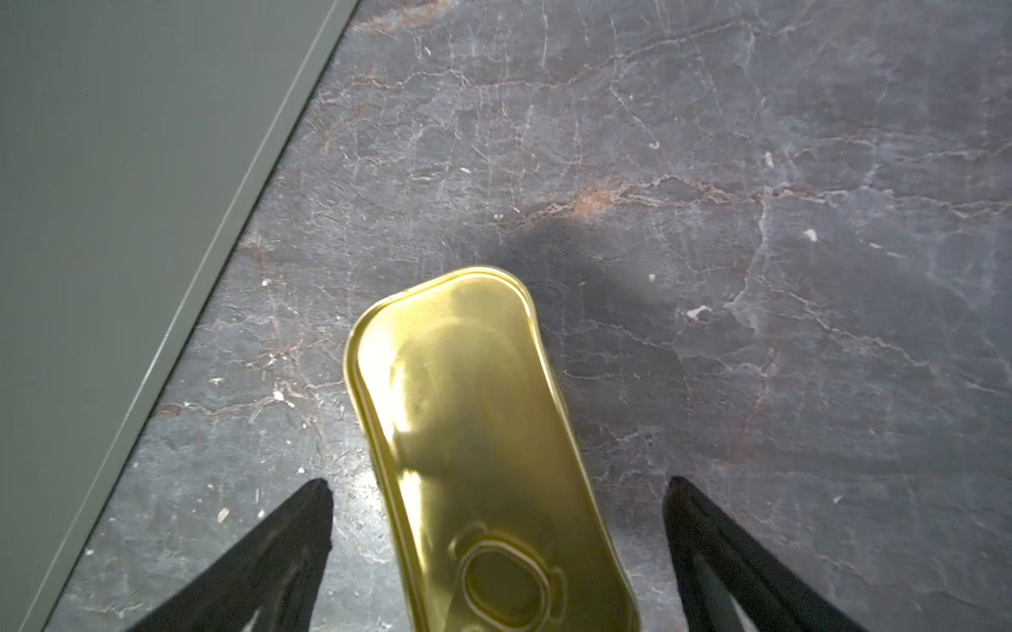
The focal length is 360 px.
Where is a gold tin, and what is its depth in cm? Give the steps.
Pixel: (500, 536)
Edge pixels: (386, 505), (574, 441)
Size in the image = sqrt((574 - 386)**2 + (505 - 441)**2) = 199 px
True size ~ 5.2 cm
Depth = focal length * true size / size in the image = 360 * 5.2 / 199 = 9.4 cm
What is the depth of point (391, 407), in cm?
9.7
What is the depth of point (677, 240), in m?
0.135
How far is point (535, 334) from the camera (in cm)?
9.3
